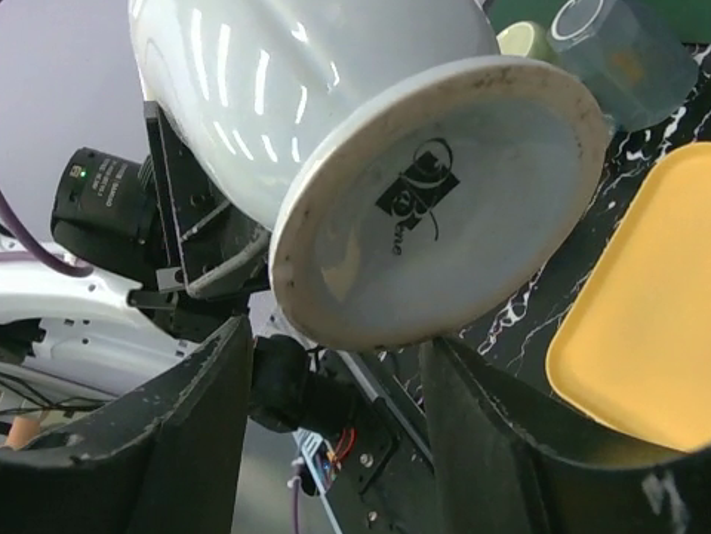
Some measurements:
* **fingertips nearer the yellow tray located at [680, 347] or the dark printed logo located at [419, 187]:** the dark printed logo
